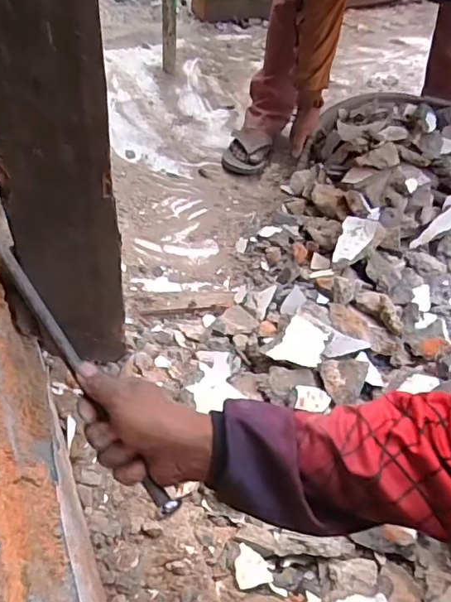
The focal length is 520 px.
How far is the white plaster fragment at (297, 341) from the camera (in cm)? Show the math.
Endpoints: (311, 319), (284, 364)
Real size ≈ 8.0 cm
Size in pixels = sqrt((311 - 284)^2 + (364 - 319)^2) = 52 px
Depth = focal length * real size / size in pixels = 520 * 8.0 / 52 = 80.0 cm
